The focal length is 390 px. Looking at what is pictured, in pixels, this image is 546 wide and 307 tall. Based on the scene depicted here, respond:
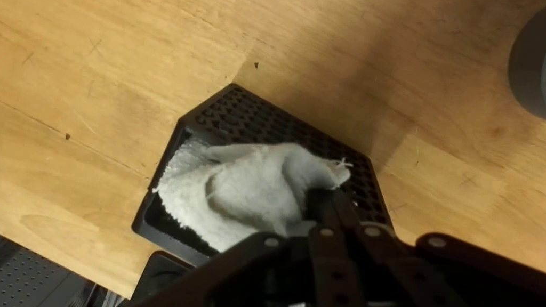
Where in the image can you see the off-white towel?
[254, 186]

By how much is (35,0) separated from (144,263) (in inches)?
10.44

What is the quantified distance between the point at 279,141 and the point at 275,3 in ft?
0.395

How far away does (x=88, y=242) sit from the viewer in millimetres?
402

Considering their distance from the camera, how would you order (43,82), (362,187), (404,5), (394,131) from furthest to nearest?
(43,82) → (394,131) → (404,5) → (362,187)

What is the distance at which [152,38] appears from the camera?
325 millimetres

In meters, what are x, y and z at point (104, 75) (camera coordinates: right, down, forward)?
(-0.149, -0.069, 0.341)

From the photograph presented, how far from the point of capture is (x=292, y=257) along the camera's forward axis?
0.122 metres

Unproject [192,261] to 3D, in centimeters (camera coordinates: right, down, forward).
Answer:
(-4.8, 6.5, 23.0)

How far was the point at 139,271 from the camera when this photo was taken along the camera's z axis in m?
0.406

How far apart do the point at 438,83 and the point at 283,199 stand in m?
0.212

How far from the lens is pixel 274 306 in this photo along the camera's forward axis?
122 mm

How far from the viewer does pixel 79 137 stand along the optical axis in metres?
0.364

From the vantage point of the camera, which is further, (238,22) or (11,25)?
(11,25)

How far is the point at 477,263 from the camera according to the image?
4.41 inches

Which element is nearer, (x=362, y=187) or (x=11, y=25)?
(x=362, y=187)

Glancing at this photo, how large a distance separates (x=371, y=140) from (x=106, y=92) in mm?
236

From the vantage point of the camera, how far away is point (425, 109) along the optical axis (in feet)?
1.042
